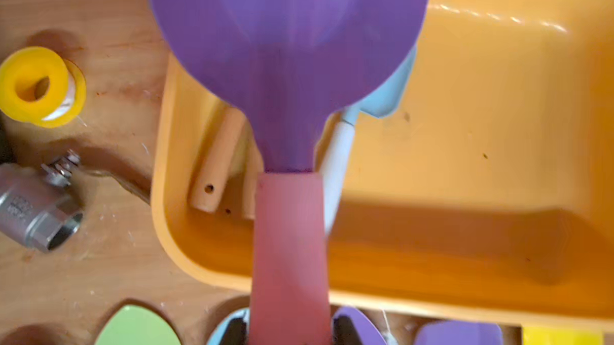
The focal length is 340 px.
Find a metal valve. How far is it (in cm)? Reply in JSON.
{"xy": [27, 205], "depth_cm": 24.0}
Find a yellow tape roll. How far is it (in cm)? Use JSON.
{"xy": [39, 87], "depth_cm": 28.0}
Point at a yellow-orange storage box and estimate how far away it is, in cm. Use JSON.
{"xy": [506, 163], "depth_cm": 29.9}
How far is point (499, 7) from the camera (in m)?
0.30
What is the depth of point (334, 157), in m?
0.27
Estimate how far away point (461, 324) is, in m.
0.27
